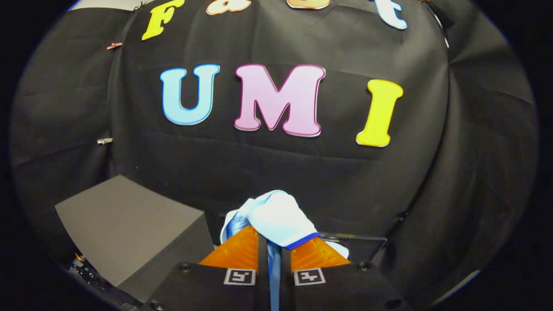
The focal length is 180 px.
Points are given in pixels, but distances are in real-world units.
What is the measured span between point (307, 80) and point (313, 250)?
659 millimetres

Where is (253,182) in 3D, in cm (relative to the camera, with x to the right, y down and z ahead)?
(-10.6, 14.1, 80.3)

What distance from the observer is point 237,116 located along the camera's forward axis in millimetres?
712

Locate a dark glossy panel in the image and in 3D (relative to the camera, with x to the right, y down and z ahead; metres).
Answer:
(362, 245), at (0.489, 0.611, 0.827)

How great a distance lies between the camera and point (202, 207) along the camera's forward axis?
0.91 meters

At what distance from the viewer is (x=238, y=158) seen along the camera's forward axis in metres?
0.77

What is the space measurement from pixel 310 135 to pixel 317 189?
27.3 centimetres

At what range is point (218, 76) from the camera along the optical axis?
2.160ft

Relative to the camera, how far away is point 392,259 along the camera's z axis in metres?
0.65

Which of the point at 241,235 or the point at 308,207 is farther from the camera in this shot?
the point at 308,207

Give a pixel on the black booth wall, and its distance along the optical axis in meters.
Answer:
(261, 163), 0.764 meters

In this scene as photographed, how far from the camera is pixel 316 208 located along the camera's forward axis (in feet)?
2.62

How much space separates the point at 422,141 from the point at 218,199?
1.05 meters

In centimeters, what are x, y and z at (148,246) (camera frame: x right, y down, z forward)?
(-23.9, 20.4, 22.5)

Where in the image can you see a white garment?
[275, 218]

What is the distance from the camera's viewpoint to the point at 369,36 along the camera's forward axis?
0.50 metres

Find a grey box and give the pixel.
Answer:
(130,224)

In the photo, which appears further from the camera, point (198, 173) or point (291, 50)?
point (198, 173)

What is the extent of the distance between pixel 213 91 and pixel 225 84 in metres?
0.06

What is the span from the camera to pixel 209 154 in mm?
784

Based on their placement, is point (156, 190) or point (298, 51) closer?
point (298, 51)
